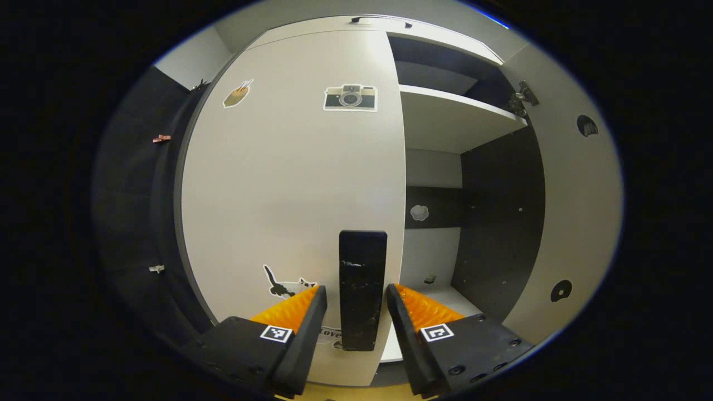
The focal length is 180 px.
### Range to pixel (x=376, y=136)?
About 14 cm

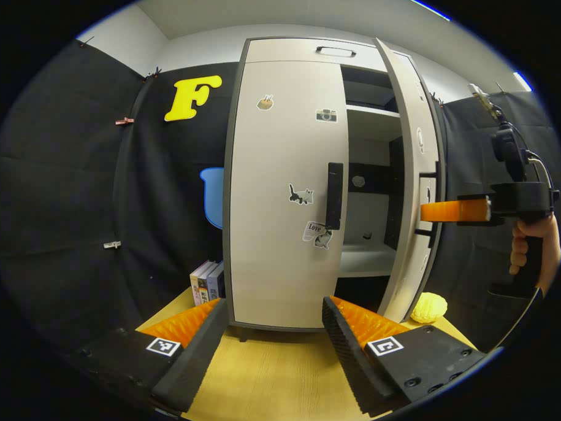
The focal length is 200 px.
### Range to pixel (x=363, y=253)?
About 59 cm

